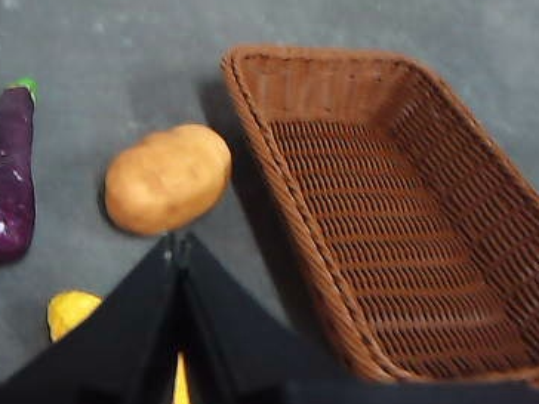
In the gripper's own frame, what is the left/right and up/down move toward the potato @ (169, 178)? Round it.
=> Left by 1 cm, down by 10 cm
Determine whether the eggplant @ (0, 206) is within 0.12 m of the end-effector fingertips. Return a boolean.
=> False
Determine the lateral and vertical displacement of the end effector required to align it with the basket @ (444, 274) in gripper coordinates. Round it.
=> Right by 18 cm, down by 19 cm
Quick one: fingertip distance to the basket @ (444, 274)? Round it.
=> 39 cm
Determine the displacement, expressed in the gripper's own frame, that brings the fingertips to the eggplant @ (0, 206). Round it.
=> Left by 10 cm, down by 11 cm, forward by 22 cm
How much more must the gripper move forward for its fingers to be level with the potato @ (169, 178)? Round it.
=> 26 cm
